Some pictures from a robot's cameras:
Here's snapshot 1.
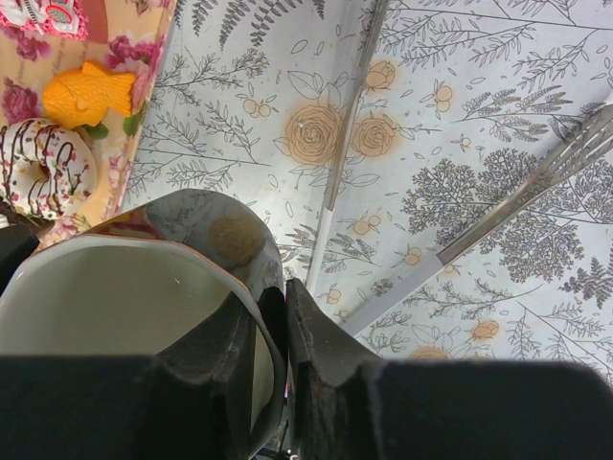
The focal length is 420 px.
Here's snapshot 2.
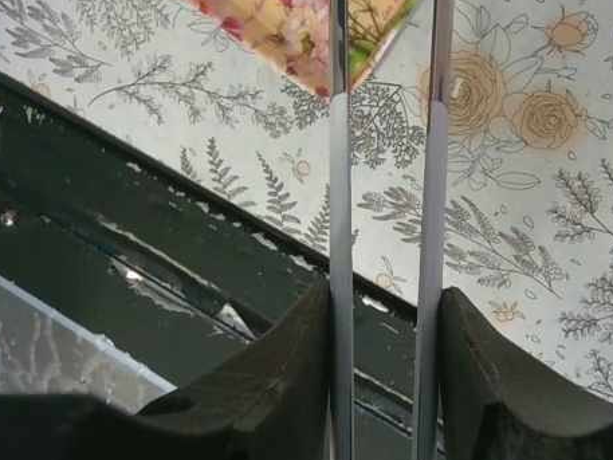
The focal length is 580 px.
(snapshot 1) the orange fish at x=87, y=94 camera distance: 256 mm
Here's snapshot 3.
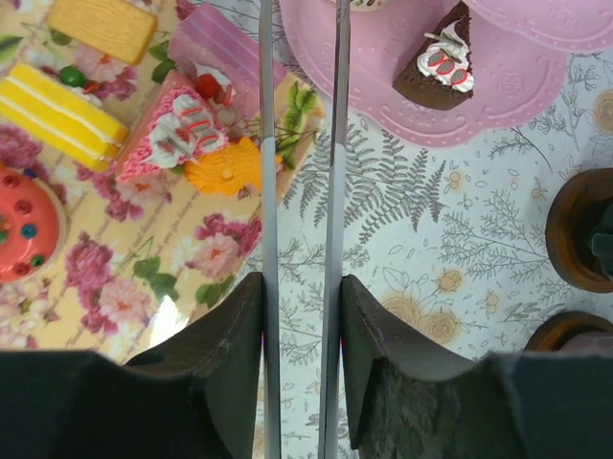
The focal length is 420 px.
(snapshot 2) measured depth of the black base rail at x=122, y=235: 372 mm
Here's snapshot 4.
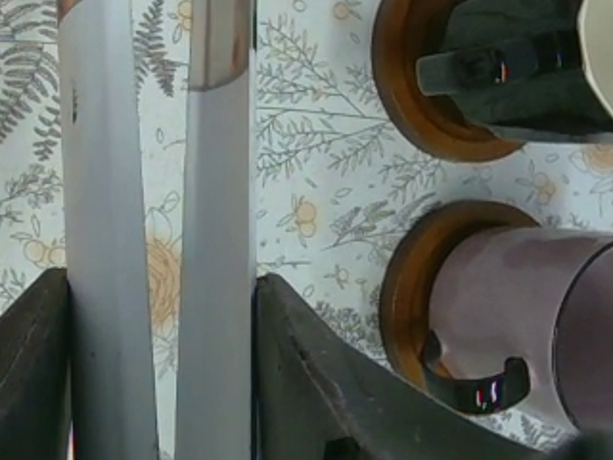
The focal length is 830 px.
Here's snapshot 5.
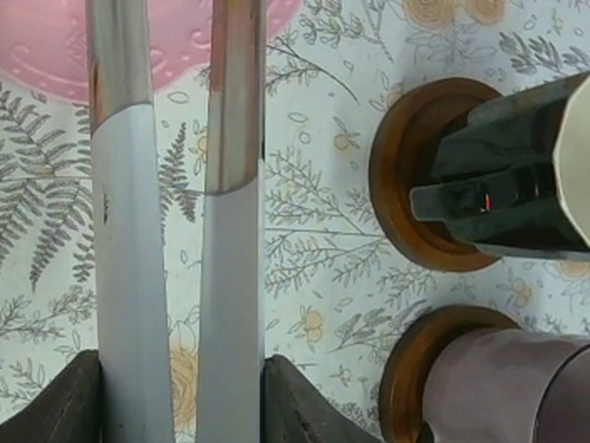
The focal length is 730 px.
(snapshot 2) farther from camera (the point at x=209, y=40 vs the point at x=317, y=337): The point at x=209, y=40
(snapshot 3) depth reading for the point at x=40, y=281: 262 mm
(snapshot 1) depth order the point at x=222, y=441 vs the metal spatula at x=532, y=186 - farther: The metal spatula at x=532, y=186
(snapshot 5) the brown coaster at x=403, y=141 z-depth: 410 mm
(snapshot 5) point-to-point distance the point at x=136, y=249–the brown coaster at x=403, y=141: 300 mm
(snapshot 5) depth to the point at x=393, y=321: 417 mm
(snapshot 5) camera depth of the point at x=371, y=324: 409 mm
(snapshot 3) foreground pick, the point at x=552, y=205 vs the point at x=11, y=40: The point at x=11, y=40
